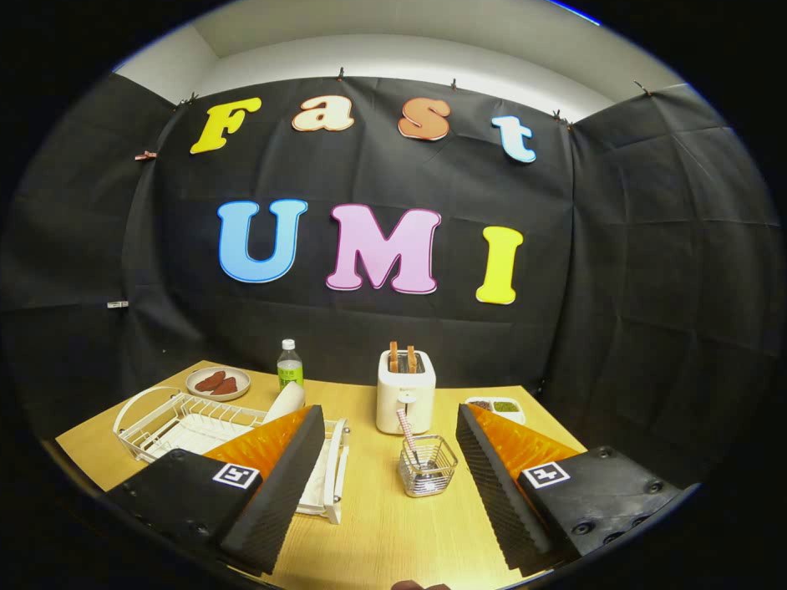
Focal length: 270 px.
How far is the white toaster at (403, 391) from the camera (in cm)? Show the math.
Actual span ≈ 11.6 cm
Opposite edges: (377, 390), (433, 393)
Span in the image = √((433 − 377)² + (393 − 390)²) = 56 px
Distance = focal length × actual span / span in the image = 270 × 11.6 / 56 = 55.9 cm
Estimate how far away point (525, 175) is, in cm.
88.5
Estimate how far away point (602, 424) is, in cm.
66.3
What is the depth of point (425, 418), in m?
0.545
